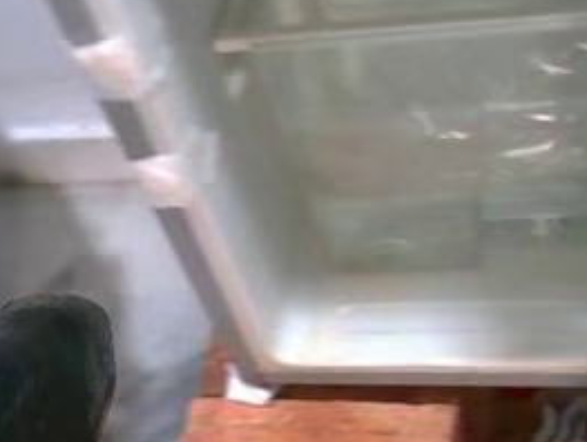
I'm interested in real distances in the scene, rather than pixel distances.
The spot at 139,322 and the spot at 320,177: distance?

Just about 47.3 cm.

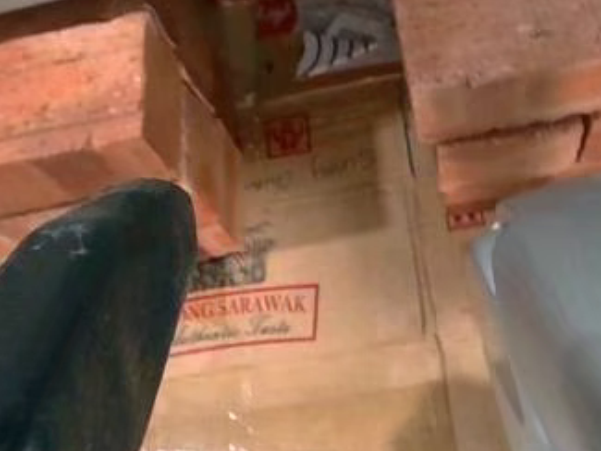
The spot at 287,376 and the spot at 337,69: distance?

Just about 26.4 cm.

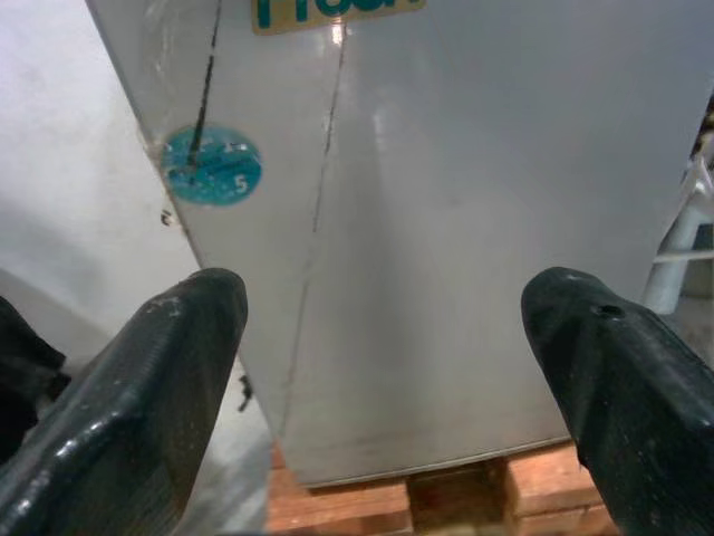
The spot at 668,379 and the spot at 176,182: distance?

Just about 34.6 cm.

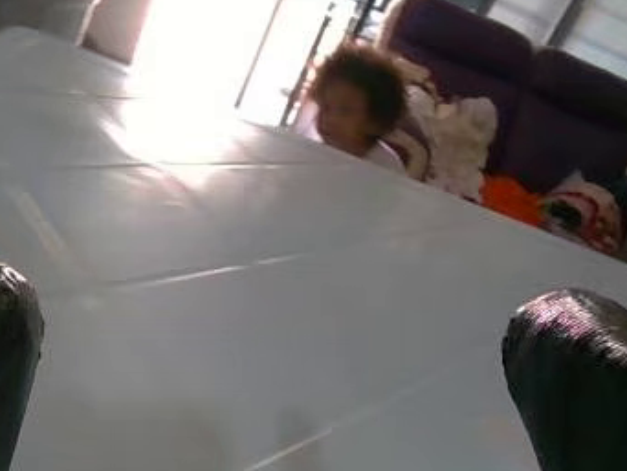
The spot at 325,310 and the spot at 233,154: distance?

Just about 20.4 cm.

